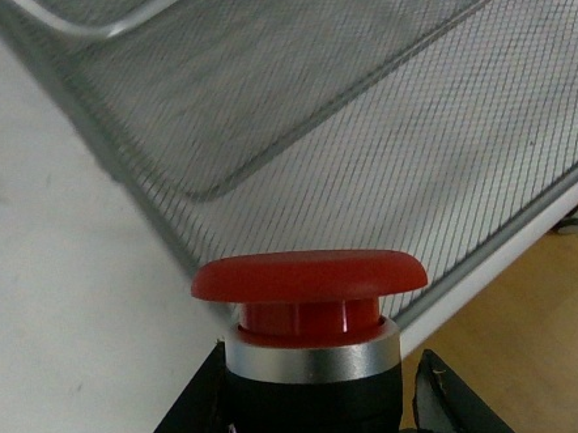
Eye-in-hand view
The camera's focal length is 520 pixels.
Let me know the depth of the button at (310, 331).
approx. 79 millimetres
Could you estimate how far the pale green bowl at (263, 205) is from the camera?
I don't see any pale green bowl in this image.
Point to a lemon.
I can't tell, because I don't see any lemon.
